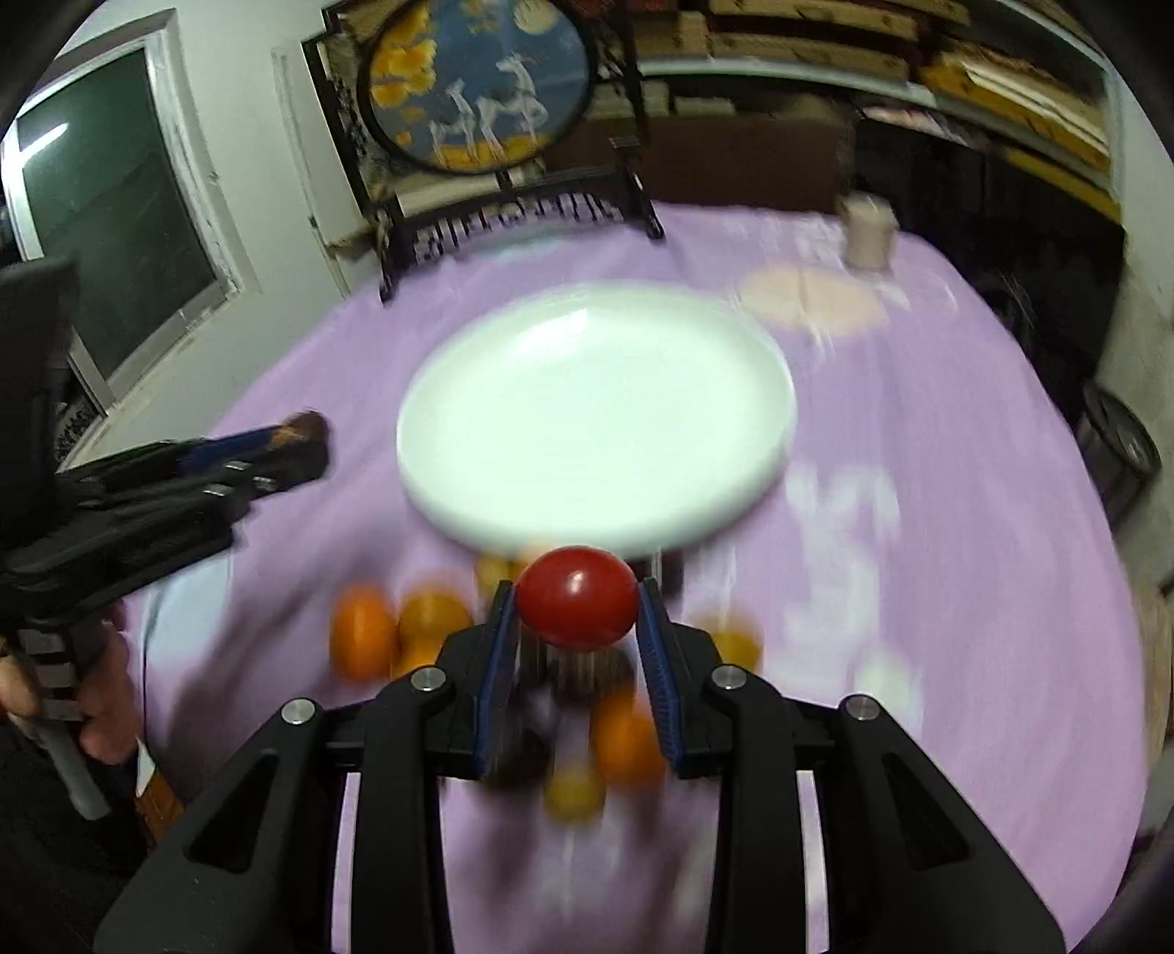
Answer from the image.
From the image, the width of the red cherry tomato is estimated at 31 millimeters.
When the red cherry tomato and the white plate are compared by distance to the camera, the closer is the red cherry tomato.
